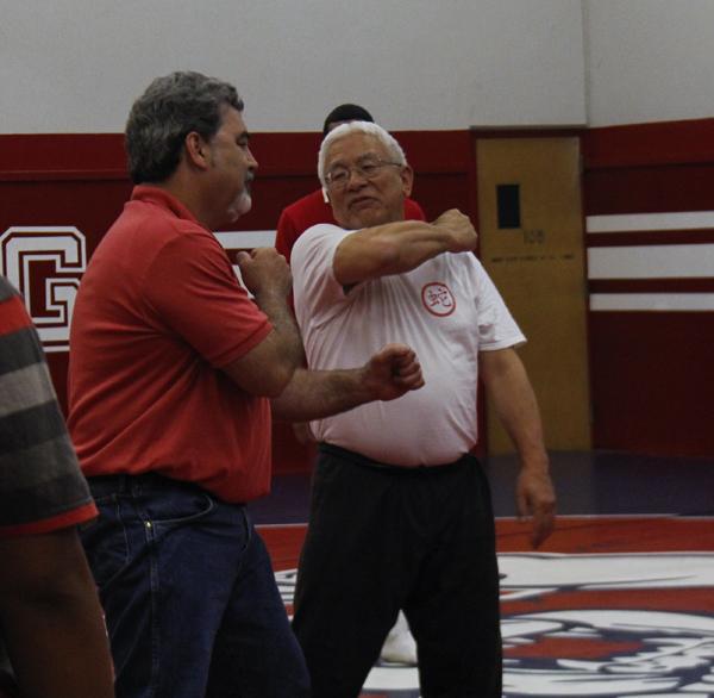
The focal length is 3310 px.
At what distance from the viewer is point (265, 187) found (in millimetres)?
19858

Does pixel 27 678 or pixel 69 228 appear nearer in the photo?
pixel 27 678

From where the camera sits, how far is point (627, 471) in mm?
19629

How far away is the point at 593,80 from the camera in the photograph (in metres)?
21.5

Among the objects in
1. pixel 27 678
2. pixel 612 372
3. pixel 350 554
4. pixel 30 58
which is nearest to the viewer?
pixel 27 678

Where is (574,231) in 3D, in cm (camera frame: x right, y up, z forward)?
(143, 77, 2177)

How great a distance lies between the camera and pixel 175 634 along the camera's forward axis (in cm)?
613

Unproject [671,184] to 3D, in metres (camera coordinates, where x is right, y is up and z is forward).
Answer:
(1.98, 1.03, 20.75)

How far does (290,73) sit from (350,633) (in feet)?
41.2

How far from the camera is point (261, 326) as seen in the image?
625 cm

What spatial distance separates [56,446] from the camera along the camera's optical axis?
3492mm

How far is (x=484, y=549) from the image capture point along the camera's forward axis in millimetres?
7508

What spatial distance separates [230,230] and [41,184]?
4.34 feet

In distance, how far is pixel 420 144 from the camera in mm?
20548

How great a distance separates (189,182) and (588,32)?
1521cm

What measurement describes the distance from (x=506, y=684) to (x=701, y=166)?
414 inches

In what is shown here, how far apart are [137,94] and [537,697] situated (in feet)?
31.2

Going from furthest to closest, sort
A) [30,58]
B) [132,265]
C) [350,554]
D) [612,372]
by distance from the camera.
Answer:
[612,372]
[30,58]
[350,554]
[132,265]

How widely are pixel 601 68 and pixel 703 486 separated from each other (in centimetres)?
419

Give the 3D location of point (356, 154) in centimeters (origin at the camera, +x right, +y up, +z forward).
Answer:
(0, 46, 773)

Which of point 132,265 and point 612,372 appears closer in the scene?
point 132,265

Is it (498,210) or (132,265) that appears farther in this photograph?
(498,210)

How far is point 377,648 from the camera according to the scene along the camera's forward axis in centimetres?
749
